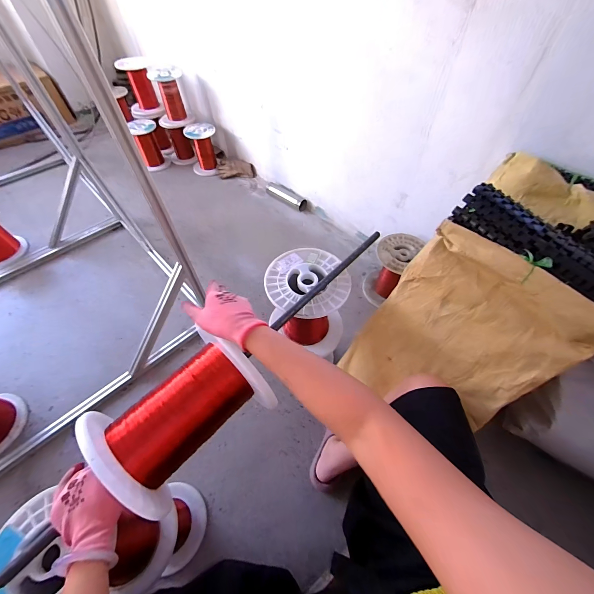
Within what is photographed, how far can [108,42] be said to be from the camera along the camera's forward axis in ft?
6.034

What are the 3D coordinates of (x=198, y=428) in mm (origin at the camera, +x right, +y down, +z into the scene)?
(-159, 213, 455)

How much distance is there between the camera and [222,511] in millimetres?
756

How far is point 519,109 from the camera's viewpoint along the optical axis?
0.692 metres

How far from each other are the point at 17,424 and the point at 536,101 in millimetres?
1686

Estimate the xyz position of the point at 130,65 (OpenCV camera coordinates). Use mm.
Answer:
(-887, -1232, 1502)

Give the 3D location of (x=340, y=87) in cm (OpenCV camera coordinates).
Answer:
(15.7, -76.3, 102.4)

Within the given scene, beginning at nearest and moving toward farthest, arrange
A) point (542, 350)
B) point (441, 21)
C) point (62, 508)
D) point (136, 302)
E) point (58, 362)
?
1. point (62, 508)
2. point (542, 350)
3. point (441, 21)
4. point (58, 362)
5. point (136, 302)

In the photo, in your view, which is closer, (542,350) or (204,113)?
(542,350)

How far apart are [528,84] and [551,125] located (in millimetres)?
115

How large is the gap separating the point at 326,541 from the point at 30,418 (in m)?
0.967

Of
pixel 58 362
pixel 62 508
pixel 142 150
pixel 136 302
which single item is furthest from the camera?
pixel 142 150

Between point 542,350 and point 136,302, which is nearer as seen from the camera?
point 542,350

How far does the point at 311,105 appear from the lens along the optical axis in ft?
3.750

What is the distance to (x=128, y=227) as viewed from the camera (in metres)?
1.255

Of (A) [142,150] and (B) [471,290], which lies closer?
(B) [471,290]

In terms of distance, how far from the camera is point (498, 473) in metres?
0.778

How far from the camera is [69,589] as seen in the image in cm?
32.4

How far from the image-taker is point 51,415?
35.61 inches

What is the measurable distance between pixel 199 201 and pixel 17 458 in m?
1.234

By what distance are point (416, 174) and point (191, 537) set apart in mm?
1246

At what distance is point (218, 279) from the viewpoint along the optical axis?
1.153 m

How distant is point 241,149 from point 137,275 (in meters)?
0.901
